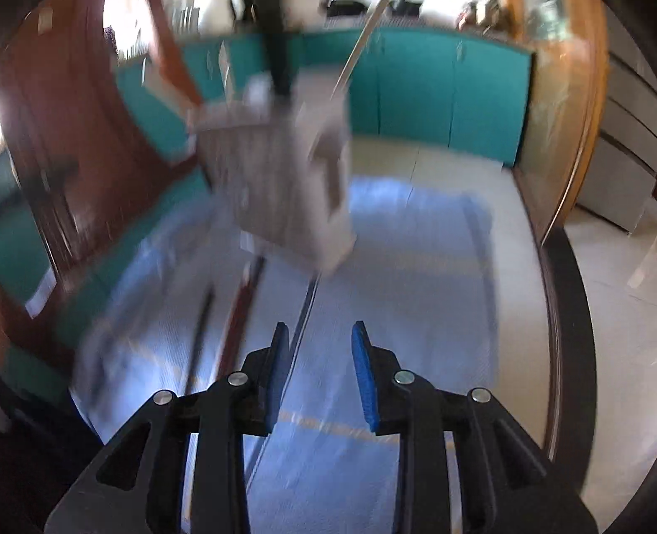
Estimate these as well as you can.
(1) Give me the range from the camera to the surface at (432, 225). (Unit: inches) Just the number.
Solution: 10.7
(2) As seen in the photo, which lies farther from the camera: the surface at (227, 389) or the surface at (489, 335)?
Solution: surface at (489, 335)
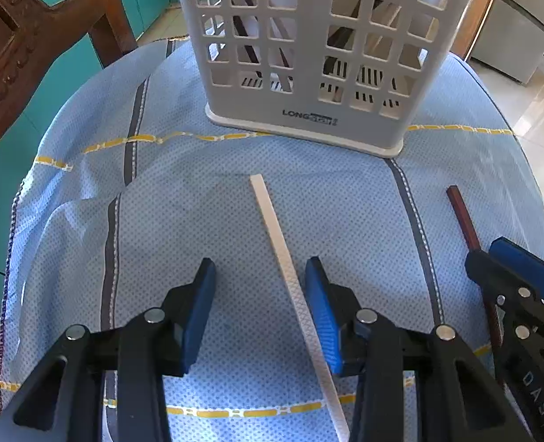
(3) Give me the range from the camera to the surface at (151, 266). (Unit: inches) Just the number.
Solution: 4.8
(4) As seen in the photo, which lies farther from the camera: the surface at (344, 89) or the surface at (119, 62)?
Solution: surface at (119, 62)
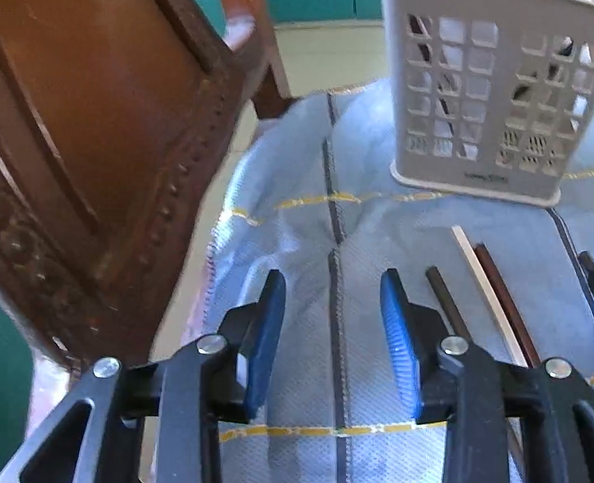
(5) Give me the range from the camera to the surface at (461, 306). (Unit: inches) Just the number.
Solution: 7.4
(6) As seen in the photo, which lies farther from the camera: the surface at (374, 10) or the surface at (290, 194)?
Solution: surface at (374, 10)
